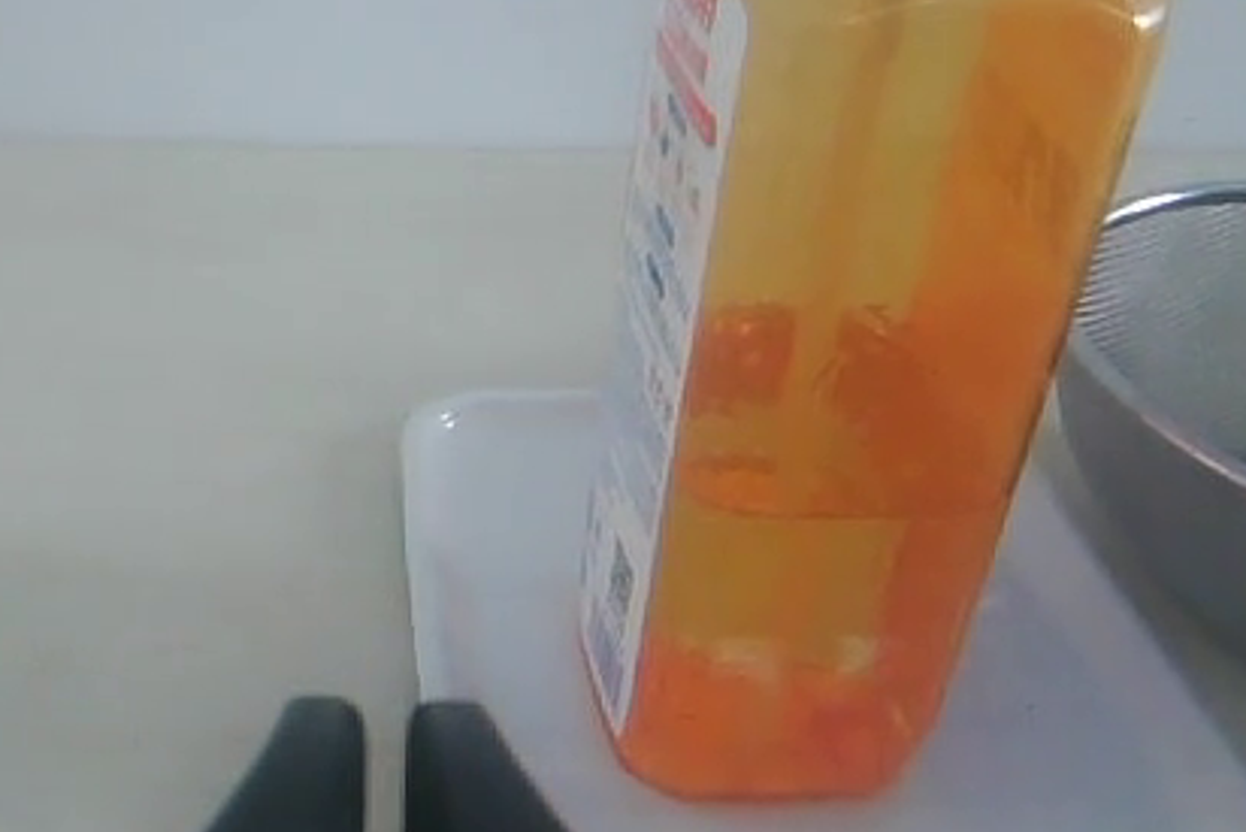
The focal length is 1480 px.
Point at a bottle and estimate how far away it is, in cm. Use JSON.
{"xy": [914, 13], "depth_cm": 24.9}
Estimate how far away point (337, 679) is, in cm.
38.9
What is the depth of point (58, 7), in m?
0.634
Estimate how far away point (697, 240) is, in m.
0.280
